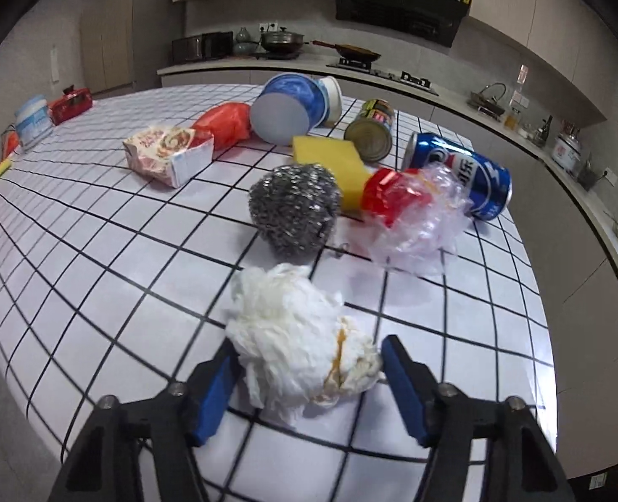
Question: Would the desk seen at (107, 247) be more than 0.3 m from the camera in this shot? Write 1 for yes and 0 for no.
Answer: 0

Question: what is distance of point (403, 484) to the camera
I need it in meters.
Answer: 0.07 m.

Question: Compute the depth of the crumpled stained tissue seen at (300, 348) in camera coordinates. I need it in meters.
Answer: 0.08 m.

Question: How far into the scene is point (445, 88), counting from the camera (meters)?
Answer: 1.47 m.

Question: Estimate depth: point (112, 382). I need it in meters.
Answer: 0.08 m.

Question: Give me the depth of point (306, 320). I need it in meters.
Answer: 0.09 m.

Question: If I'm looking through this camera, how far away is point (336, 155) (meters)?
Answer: 0.20 m.

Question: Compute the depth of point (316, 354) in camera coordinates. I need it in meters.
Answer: 0.08 m.

